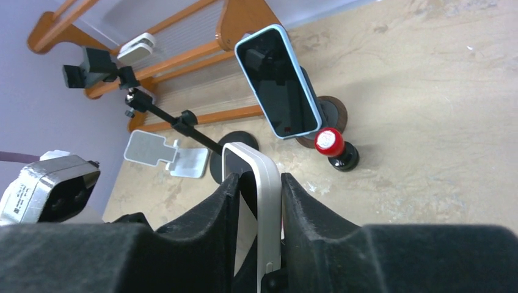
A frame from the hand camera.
If the photo is cropped starting at the lower edge, would the red knob be removed before the phone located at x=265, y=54? yes
Starting a slow upward pan at the bottom of the picture, which would a viewer see before the other: the red knob or the phone? the red knob
If horizontal pixel positions are counted from the image's left edge, is the red knob's value larger or smaller than the gripper's? larger
